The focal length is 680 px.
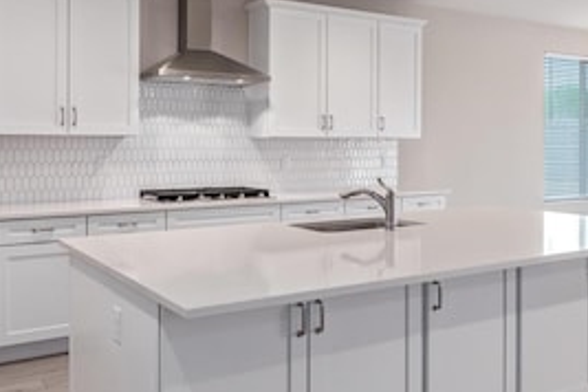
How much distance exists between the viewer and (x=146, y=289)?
1996 mm

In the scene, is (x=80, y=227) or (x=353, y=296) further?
(x=80, y=227)

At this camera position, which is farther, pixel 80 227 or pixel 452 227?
pixel 80 227

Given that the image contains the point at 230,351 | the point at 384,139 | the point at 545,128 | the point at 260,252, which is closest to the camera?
the point at 230,351

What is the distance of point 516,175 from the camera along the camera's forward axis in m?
7.55

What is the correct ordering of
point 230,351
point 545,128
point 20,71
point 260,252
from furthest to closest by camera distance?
point 545,128 → point 20,71 → point 260,252 → point 230,351

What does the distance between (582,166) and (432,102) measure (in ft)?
8.84

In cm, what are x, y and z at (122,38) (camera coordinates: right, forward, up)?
(-117, 459, 108)

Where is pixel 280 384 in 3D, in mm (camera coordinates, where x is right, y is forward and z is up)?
(-42, 2271, -602)

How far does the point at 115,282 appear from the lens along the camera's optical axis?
2356mm

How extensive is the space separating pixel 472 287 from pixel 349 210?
2838mm

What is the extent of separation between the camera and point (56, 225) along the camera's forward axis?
4151 mm

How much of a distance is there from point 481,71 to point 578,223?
393 cm

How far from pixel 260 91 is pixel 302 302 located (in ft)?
11.2

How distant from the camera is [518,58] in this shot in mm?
7448

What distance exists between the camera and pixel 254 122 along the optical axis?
5.49 m

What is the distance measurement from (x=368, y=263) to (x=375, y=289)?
7.8 inches

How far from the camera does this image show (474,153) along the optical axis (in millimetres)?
7168

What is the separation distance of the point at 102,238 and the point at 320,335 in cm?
109

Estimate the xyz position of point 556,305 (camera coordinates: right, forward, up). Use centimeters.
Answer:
(116, 306, -47)

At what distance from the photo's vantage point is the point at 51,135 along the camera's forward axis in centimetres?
450

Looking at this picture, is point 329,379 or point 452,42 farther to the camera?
point 452,42

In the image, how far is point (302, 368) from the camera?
91.0 inches
